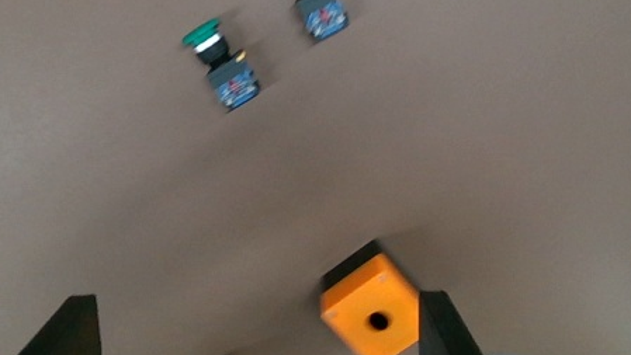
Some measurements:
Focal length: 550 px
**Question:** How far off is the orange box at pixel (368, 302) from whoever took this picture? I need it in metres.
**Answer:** Close to 0.497 metres.

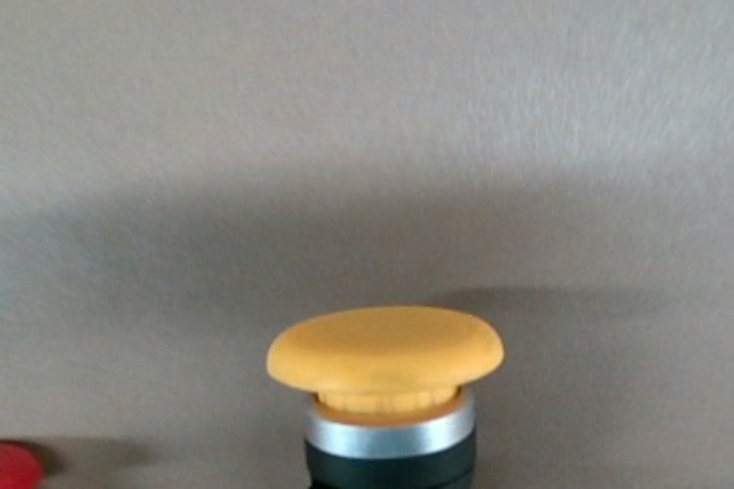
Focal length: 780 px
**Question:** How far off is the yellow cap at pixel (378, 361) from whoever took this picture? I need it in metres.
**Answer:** Close to 0.130 metres.

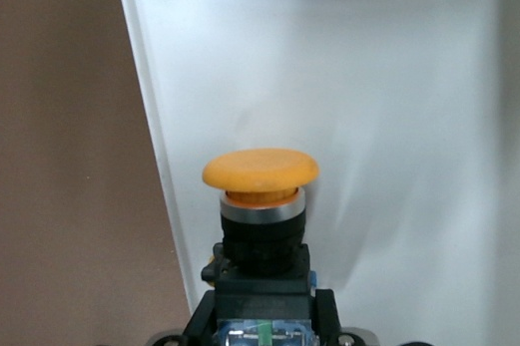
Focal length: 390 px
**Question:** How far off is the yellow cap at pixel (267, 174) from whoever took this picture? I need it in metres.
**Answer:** Close to 0.139 metres.

